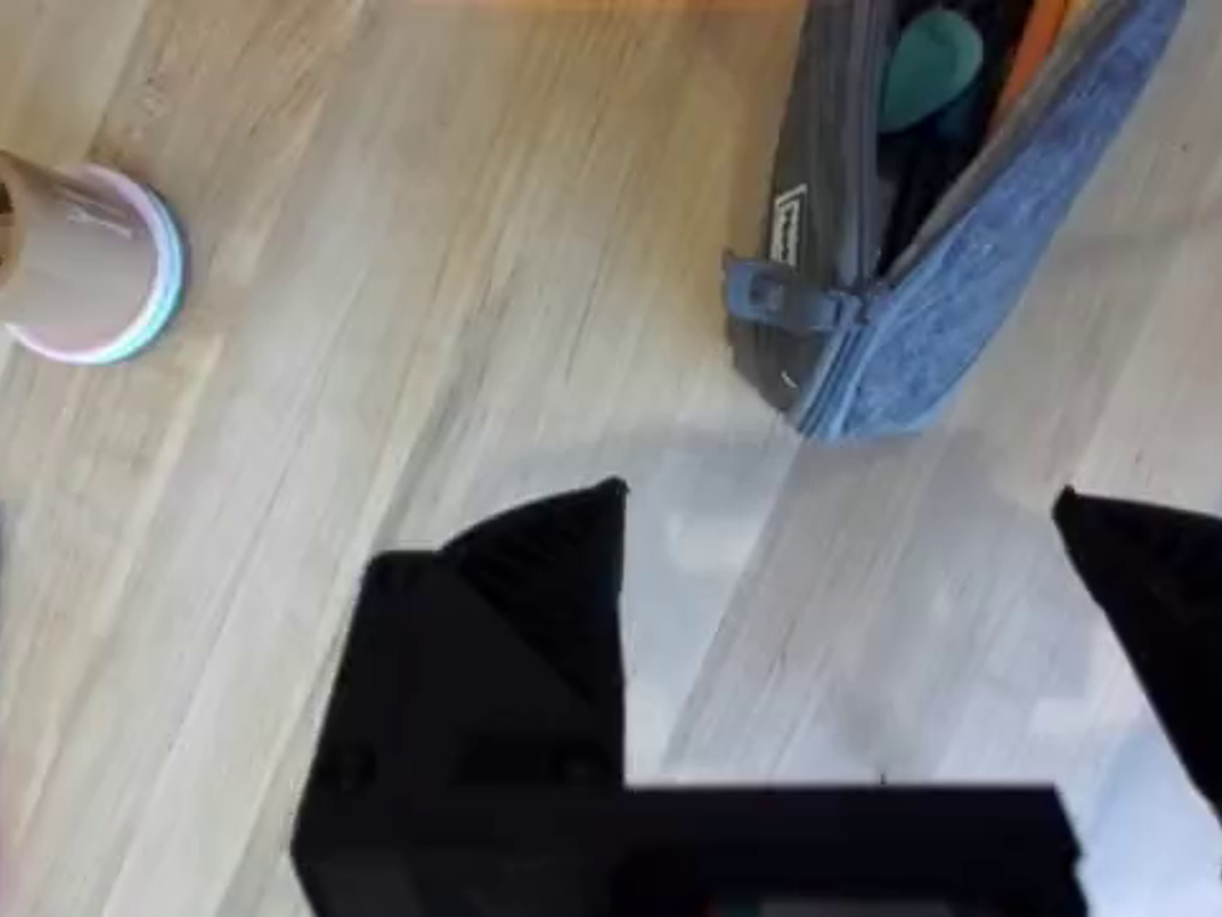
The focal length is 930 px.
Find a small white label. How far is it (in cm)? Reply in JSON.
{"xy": [785, 205], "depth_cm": 30.1}
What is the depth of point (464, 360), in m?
0.365
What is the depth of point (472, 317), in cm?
36.4
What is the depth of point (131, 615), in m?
0.384
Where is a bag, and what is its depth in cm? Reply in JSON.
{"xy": [877, 294], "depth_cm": 26.5}
